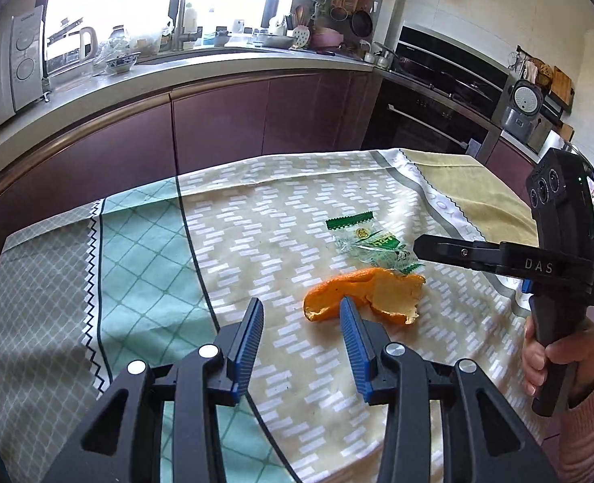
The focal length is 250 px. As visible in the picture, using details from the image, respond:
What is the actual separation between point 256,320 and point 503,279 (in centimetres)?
30.2

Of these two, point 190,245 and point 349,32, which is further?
point 349,32

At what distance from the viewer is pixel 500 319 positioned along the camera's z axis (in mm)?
185

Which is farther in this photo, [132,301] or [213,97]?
[213,97]

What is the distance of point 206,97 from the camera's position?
48.7 centimetres

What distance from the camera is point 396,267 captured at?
19.0 centimetres

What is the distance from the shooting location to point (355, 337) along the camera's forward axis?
0.089 meters

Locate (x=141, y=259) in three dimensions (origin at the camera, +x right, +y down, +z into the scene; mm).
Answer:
(-124, 14, 170)

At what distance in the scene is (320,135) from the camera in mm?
1189

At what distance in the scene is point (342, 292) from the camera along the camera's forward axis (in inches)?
6.54

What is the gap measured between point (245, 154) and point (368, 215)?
0.608 m

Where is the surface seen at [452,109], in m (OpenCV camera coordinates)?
(0.979, -0.833, 1.179)

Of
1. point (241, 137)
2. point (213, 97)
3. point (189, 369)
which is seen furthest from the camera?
point (241, 137)

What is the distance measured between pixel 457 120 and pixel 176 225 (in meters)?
1.682

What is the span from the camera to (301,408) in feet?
0.401

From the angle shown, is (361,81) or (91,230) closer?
(91,230)

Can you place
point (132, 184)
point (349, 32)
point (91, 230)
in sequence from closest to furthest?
point (91, 230) → point (132, 184) → point (349, 32)

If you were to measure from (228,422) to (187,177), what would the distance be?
0.734 feet

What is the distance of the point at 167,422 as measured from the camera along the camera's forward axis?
9.9cm

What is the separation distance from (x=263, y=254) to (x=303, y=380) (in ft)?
0.333

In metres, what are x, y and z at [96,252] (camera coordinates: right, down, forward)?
(-0.172, 0.009, 0.162)

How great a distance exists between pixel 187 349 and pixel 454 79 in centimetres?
185.7

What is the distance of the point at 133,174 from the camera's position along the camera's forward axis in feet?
1.413
